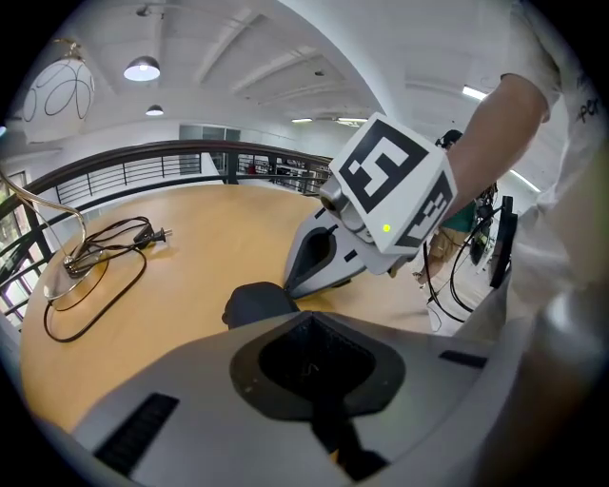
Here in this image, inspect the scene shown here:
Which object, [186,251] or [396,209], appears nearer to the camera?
[396,209]

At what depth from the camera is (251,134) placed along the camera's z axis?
15.460 feet

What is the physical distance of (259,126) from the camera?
4.639 m

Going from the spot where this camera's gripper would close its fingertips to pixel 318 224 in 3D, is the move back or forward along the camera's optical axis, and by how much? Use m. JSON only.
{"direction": "forward", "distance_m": 0.050}

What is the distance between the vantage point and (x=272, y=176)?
113.6 cm

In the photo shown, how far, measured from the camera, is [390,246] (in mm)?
77

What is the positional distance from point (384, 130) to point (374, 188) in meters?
0.043

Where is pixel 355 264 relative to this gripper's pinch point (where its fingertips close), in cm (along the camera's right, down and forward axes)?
(3.5, -3.4, 1.3)

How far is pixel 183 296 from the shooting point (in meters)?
0.146

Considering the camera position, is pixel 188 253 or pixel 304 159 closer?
pixel 188 253

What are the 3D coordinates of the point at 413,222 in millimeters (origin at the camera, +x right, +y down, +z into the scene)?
(60, -12, 70)

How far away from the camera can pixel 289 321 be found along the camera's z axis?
90 millimetres

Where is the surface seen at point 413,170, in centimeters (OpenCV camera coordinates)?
(5.7, -3.9, 6.2)

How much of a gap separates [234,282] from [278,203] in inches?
16.02

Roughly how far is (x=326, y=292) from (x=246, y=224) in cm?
25.2

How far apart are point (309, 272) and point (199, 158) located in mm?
5893

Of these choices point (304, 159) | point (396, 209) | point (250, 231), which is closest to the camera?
point (396, 209)

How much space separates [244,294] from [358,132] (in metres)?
0.173

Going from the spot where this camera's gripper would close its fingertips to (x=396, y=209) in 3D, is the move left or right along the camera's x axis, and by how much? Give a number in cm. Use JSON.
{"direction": "right", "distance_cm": 4.2}

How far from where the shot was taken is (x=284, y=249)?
0.930 ft

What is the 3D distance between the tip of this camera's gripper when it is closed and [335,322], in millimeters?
24

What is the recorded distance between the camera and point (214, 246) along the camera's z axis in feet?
0.798

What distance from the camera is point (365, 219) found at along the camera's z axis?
0.088 m

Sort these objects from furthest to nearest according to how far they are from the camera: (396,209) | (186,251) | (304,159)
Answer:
(304,159) → (186,251) → (396,209)

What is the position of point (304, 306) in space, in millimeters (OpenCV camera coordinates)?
(-4, 84, 179)

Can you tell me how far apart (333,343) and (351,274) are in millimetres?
63

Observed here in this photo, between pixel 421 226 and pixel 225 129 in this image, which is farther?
pixel 225 129
